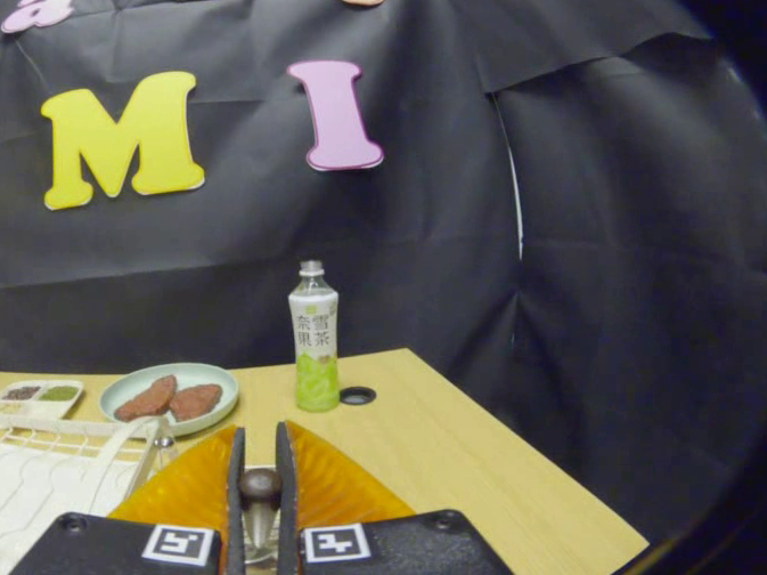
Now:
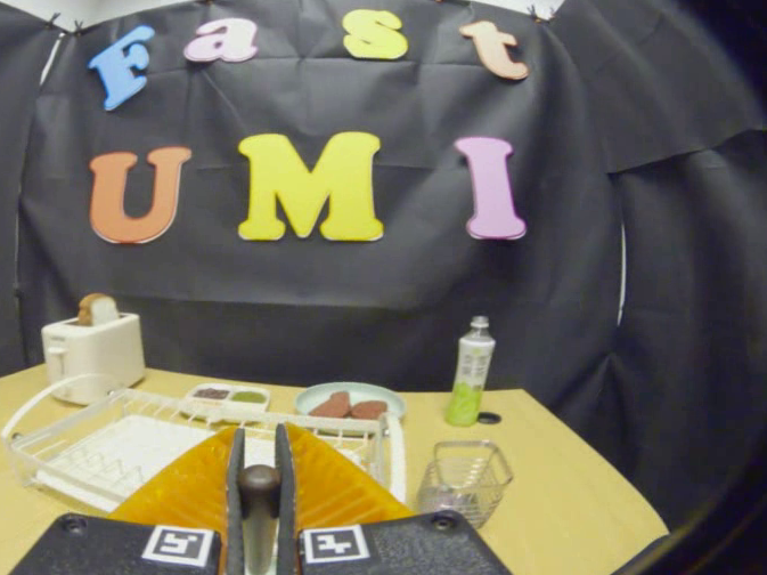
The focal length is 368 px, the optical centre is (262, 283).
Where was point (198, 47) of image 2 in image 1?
[16, 18]
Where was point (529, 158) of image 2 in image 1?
[385, 81]
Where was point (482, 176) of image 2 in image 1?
[323, 101]
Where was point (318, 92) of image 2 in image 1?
[131, 39]
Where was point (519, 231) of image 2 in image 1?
[374, 158]
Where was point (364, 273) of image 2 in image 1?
[189, 228]
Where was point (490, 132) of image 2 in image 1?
[333, 56]
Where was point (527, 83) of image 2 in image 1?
[382, 9]
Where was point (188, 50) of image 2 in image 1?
[5, 24]
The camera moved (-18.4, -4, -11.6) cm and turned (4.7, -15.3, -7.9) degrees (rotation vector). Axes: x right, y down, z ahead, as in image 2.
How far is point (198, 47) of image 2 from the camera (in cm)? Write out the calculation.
Match in image 1: (16, 18)
Lens distortion: too large to triangulate
Estimated depth ≈ 85.8 cm
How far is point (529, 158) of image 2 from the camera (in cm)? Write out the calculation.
Match in image 1: (385, 81)
Lens distortion: too large to triangulate
Estimated depth ≈ 70.3 cm
